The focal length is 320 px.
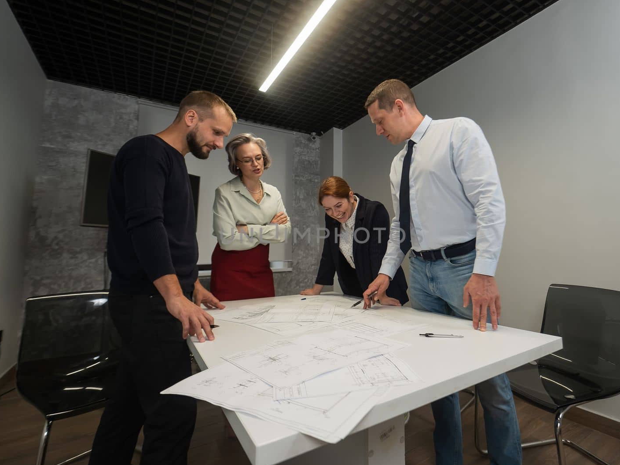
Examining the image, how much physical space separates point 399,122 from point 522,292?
1828mm

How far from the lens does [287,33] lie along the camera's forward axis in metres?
2.78

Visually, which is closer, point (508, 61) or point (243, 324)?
point (243, 324)

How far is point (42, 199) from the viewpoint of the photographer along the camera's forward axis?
3298 mm

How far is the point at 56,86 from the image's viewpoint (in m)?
3.47

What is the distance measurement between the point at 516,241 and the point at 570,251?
0.38m

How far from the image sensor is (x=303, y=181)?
4.91m

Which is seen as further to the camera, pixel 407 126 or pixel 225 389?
pixel 407 126

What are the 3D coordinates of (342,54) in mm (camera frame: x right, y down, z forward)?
(313, -1715, 3038)

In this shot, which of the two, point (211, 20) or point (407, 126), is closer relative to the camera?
point (407, 126)

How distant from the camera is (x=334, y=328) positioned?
3.52ft

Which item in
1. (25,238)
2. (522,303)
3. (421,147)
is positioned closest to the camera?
(421,147)

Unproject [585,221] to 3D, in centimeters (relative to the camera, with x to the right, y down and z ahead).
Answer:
(186, -7, 208)

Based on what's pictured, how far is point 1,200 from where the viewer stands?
8.21 feet

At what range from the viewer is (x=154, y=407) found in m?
0.96

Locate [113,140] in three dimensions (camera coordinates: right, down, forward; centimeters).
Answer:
(-222, -105, 367)

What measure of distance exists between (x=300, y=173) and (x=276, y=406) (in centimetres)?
453

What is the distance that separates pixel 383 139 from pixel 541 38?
1821mm

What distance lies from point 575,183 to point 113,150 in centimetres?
437

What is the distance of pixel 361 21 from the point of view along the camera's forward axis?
102 inches

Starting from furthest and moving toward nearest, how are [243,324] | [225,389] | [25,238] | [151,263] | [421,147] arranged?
[25,238] → [421,147] → [243,324] → [151,263] → [225,389]

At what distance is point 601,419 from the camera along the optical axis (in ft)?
6.42

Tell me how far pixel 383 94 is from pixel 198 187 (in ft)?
9.15
